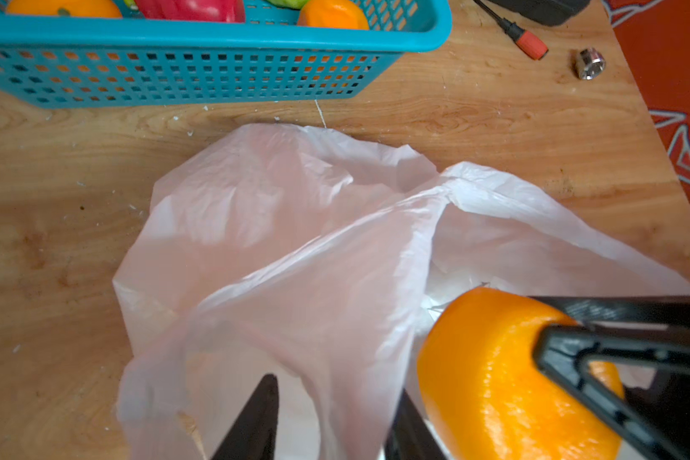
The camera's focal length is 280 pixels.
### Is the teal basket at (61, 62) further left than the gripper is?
Yes

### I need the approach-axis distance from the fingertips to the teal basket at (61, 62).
5.2 in

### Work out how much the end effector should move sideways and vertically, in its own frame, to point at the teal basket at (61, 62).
6.2 in left, 3.7 in up

